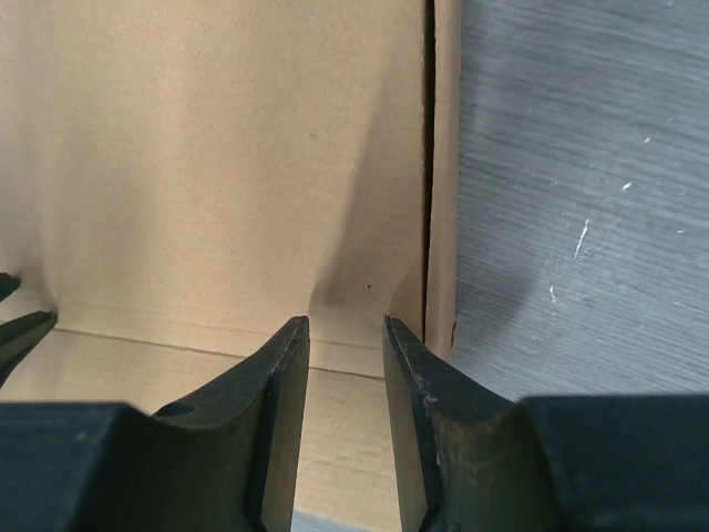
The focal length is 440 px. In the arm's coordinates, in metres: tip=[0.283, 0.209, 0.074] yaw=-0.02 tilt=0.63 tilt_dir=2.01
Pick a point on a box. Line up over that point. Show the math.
Box: at (225, 169)
Going straight down, the gripper lands at: (353, 309)
Gap right in the picture ≈ -0.050 m
Gap up in the picture ≈ 0.049 m
Picture right, in the arm's axes = (cos(yaw), sin(yaw)) = (cos(-0.02), sin(-0.02)) = (1.000, -0.020)
Picture up, in the arm's axes = (-sin(yaw), cos(yaw)) = (0.020, 1.000)
Move = gap right * picture right + gap up * picture up = -0.050 * (1.000, -0.020) + 0.049 * (0.020, 1.000) = (-0.049, 0.050) m
Goal = tip + move = (0.283, 0.209) + (-0.049, 0.050) = (0.234, 0.259) m
Length of the move = sqrt((-0.049)^2 + 0.050^2) = 0.070 m
Lined up to begin with (within 0.02 m)? 0.070 >= 0.02, so no
